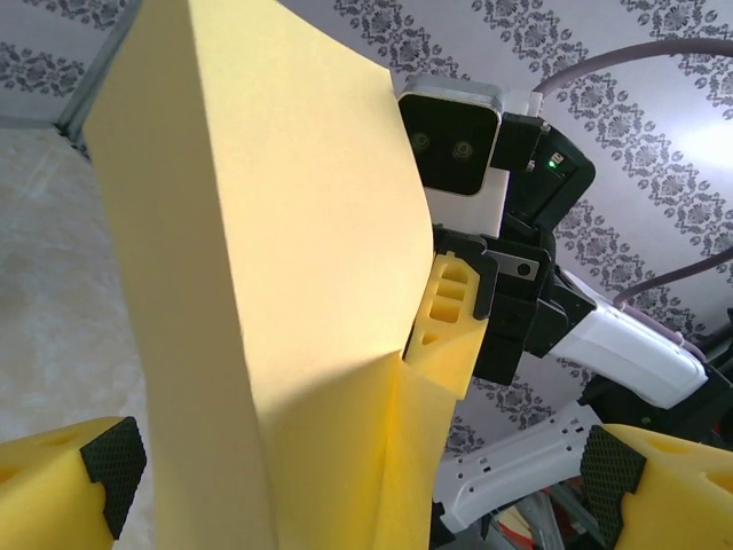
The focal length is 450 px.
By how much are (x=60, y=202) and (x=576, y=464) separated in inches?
28.25

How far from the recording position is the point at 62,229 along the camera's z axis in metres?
0.59

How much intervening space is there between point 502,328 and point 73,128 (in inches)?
33.73

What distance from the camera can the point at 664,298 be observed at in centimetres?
62.4

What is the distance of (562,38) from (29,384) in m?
0.73

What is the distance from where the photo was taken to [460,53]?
2.066 ft

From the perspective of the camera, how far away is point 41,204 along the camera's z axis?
590mm

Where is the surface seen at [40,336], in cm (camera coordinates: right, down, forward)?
(-32.9, 5.9, 46.0)

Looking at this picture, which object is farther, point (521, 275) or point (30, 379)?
point (30, 379)

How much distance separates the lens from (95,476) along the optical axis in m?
0.08

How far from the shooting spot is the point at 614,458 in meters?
0.08

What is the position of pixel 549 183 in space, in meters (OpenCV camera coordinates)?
(0.112, -0.056, 0.263)

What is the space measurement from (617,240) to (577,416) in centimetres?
25.0

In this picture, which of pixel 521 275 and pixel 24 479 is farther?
pixel 521 275

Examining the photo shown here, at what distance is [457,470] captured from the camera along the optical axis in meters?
0.49

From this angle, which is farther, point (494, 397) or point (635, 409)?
point (494, 397)

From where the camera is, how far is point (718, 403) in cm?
38.7
